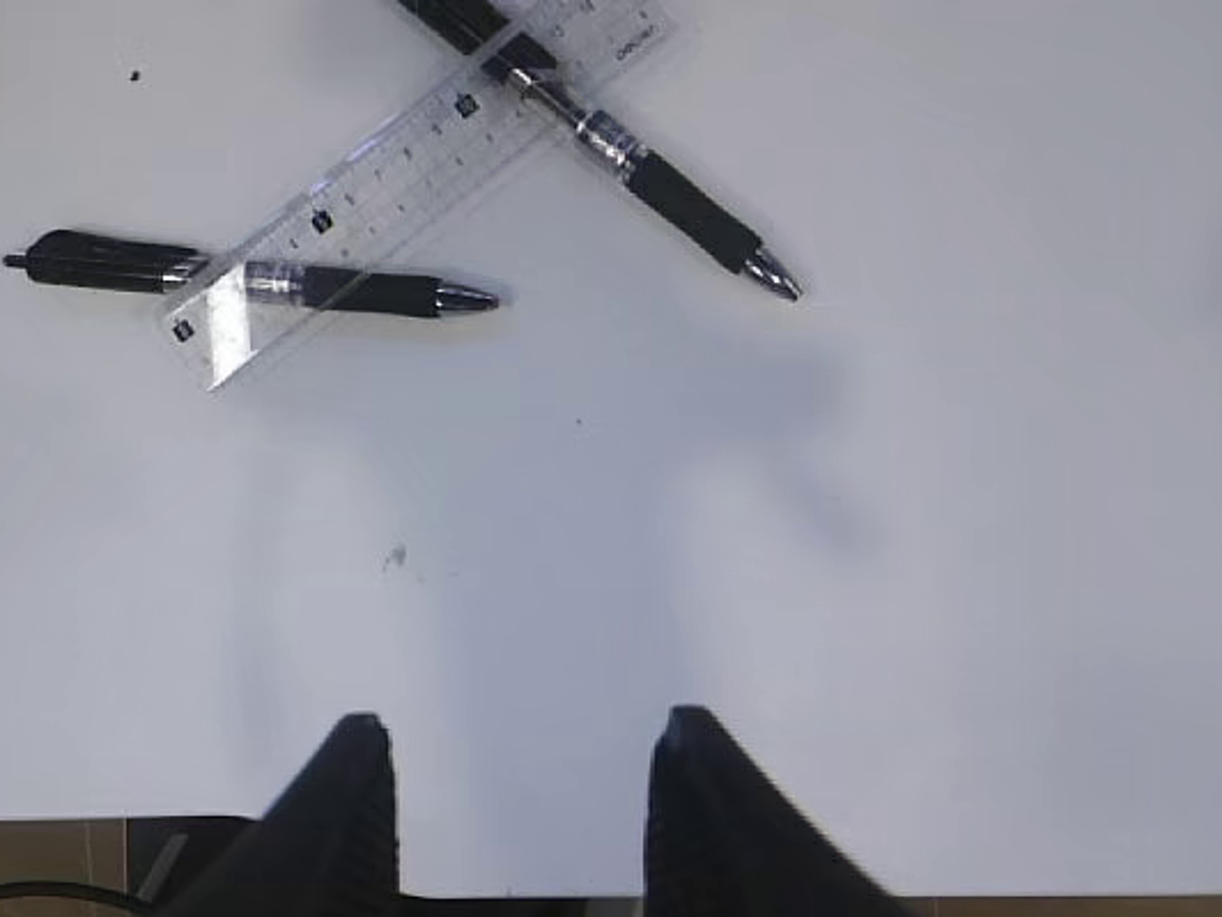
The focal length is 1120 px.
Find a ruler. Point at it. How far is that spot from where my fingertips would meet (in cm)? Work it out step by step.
Where the fingertips would meet: at (512, 745), depth ≈ 12.1 cm
Ruler: at (423, 166), depth ≈ 30.4 cm
Forward = object depth − fingertip depth = 30.4 − 12.1 = 18.3 cm
Right of the fingertips ≈ -2.6 cm
Down from the fingertips ≈ -11.7 cm
Distance = √(forward² + right² + down²) = √(18.3² + (-2.6)² + (-11.7)²) = 21.9 cm
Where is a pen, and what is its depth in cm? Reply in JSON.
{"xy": [527, 67], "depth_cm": 29.7}
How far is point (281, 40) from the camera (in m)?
0.32
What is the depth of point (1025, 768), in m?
0.29
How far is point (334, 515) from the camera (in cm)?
32.1
